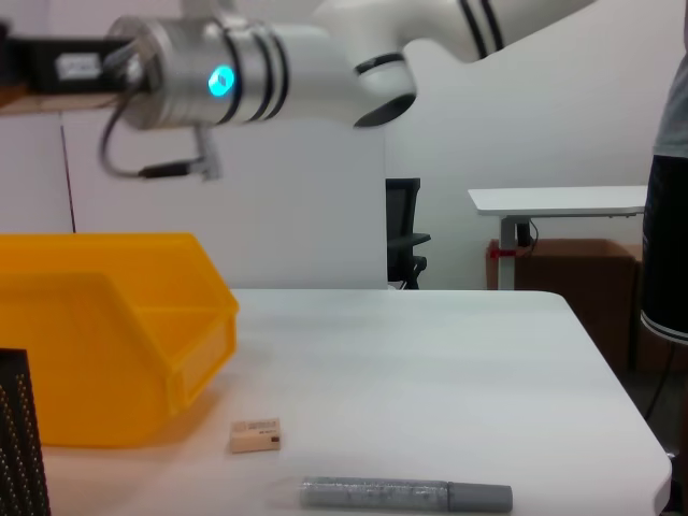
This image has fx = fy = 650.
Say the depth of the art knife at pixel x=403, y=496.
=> Roughly 13.5 in.
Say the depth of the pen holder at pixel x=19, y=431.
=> Roughly 11.1 in.
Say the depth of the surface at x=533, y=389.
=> Roughly 19.6 in.
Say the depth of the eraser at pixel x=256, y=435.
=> Roughly 16.2 in.
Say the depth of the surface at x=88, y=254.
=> Roughly 20.6 in.
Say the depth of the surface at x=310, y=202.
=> Roughly 32.2 in.
